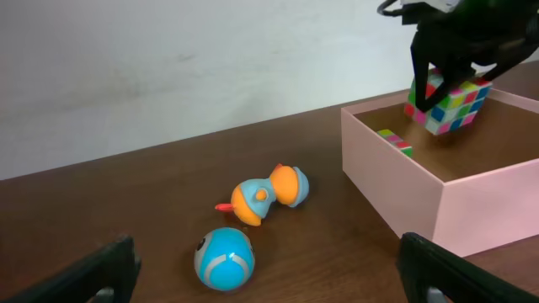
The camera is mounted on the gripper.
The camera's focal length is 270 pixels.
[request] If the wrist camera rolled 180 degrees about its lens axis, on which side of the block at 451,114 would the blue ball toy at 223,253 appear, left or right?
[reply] right
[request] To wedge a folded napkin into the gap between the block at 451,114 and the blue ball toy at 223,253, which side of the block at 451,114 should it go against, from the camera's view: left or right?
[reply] left
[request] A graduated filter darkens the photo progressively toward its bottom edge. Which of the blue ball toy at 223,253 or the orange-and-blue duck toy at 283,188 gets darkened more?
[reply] the blue ball toy
